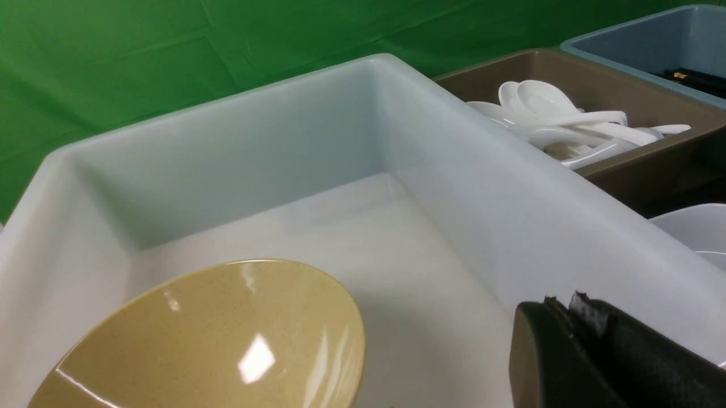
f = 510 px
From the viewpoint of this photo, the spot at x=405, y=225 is 0.559 m away.
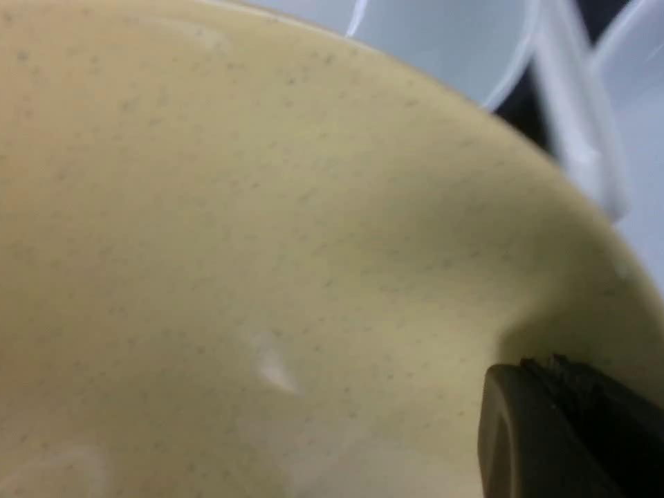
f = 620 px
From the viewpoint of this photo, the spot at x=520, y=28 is 0.155 m away.
